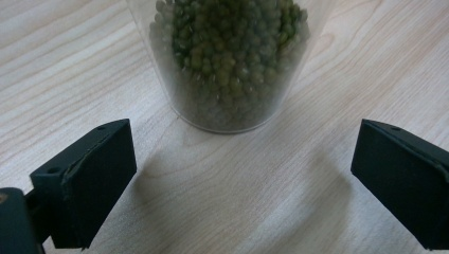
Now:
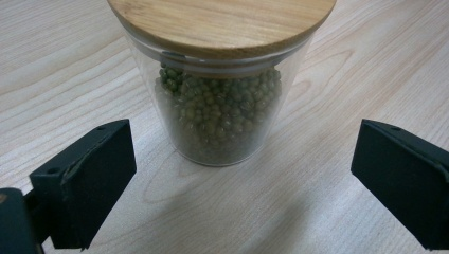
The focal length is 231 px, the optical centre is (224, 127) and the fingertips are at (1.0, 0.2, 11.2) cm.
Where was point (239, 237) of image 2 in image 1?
[258, 214]
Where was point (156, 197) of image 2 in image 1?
[158, 170]
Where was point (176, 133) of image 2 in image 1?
[179, 92]
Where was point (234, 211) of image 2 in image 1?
[250, 184]
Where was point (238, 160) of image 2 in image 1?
[254, 125]
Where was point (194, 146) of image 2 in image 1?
[201, 107]
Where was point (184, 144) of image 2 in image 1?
[189, 105]
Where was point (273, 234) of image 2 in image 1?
[298, 209]
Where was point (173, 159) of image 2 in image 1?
[176, 126]
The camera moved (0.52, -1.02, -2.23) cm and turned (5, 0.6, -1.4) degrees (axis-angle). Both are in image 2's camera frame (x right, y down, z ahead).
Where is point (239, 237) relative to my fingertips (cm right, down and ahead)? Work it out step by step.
Same point in image 1: (258, 214)
Lens distortion: small
Without the rotation = (258, 214) rotated by (-5, -0.6, 1.4) degrees = (254, 239)
Parallax in x = 254 - 239 = 15 px
Pixels from centre = 254 - 224 = 30 px
Depth = (focal length × move right - pixels from centre × move ahead) / parallax = (231 × 0.52 - 30 × (-2.23)) / 15 = (120.12 - (-66.9)) / 15 = 187.02 / 15 = 12.5 cm
Right of the camera = (x - centre x) × depth / focal length = (239 - 224) × 12.5 / 231 = 0.8 cm
Down from the camera = (y - centre y) × depth / focal length = (237 - 127) × 12.5 / 231 = 6.0 cm
Offset = (right, down, depth) - fingertips = (0.8, 6.0, 12.5) - (1.0, 0.2, 11.2) = (-0.2, 5.8, 1.3) cm
Would closing now pinch that exact spot? no
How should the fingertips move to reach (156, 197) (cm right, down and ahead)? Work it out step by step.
Same point in image 1: (158, 170)
Lens distortion: small
Without the rotation = (158, 170) rotated by (-5, -0.6, 1.4) degrees = (153, 190)
Parallax in y = 190 - 197 = -7 px, too small to triangulate
Depth by eye ≈ 13.4 cm
Right of the camera = (x - centre x) × depth / focal length = (156 - 224) × 13.4 / 231 = -3.9 cm
Down from the camera = (y - centre y) × depth / focal length = (197 - 127) × 13.4 / 231 = 4.1 cm
Offset = (right, down, depth) - fingertips = (-3.9, 4.1, 13.4) - (1.0, 0.2, 11.2) = (-4.9, 3.9, 2.2) cm
Would closing now pinch that exact spot? no
